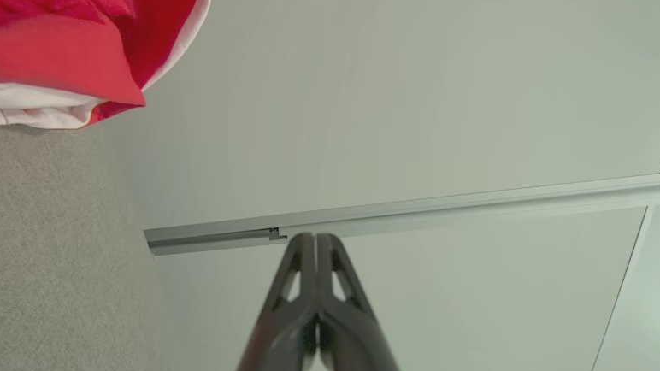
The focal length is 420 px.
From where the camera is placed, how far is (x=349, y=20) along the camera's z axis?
583 millimetres

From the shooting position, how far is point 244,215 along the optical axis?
0.71m

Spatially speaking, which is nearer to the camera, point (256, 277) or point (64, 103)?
point (64, 103)

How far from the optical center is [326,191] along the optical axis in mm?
702

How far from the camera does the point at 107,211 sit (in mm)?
339

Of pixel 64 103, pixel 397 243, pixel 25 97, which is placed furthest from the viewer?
pixel 397 243

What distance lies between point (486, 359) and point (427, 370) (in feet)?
0.42

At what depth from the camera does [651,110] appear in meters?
0.65

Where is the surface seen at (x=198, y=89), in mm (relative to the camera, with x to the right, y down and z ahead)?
(-191, -140, 613)

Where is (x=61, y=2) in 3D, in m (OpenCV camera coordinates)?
(-0.136, -0.093, 0.207)

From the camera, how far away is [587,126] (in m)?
0.66

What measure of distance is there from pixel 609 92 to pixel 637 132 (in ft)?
0.29

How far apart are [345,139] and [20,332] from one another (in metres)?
0.51

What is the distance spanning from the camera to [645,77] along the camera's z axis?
62.3 cm

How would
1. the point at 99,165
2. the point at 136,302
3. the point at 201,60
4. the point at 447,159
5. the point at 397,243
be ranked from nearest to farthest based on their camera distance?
the point at 99,165, the point at 136,302, the point at 201,60, the point at 447,159, the point at 397,243

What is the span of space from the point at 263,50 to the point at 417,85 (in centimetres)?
22.9

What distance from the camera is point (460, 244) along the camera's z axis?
76.3 cm

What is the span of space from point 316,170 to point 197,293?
0.34 m

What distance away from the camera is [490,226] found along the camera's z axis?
0.75 m

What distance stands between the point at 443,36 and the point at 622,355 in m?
0.82

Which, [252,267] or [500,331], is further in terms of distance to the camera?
[500,331]

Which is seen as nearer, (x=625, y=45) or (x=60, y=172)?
(x=60, y=172)

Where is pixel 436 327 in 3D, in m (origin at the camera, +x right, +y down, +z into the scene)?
(0.213, 0.286, 0.850)
